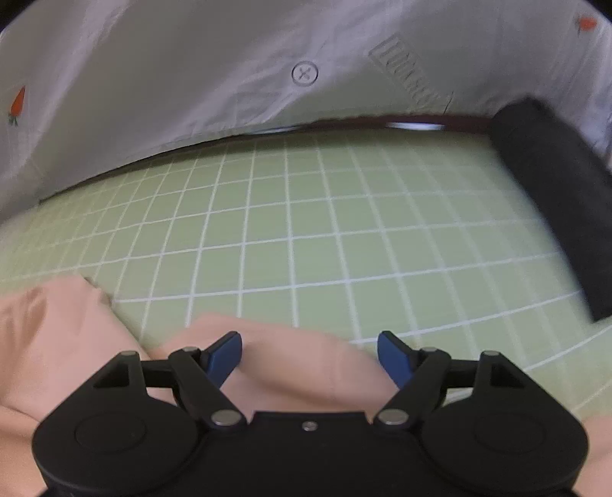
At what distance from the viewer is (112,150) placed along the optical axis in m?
0.297

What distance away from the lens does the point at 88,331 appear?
179 millimetres

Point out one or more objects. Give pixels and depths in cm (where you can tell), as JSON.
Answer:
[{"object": "green grid mat", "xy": [306, 229], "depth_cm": 24.6}, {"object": "pink garment", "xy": [298, 367], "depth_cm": 14.9}, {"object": "dark folded garment", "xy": [555, 198]}]

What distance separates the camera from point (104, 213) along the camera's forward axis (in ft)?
0.959

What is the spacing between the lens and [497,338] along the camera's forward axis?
17.0 centimetres

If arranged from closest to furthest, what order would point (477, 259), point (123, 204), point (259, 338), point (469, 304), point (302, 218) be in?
point (259, 338)
point (469, 304)
point (477, 259)
point (302, 218)
point (123, 204)

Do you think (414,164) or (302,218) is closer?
(302,218)

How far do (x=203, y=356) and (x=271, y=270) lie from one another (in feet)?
0.424

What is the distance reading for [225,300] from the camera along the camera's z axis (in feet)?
0.672

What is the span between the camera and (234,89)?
0.860 feet

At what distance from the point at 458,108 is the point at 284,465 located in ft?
1.327

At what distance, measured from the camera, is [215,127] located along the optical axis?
29.6 cm

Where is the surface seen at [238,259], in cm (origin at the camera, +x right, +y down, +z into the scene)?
(-6.2, -0.3, 22.9)

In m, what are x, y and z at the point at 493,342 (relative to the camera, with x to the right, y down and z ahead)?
(0.130, 0.057, 0.169)

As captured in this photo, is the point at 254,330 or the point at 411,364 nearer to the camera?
the point at 411,364

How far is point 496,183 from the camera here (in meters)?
0.285

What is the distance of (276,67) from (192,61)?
97mm

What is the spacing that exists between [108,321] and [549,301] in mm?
376
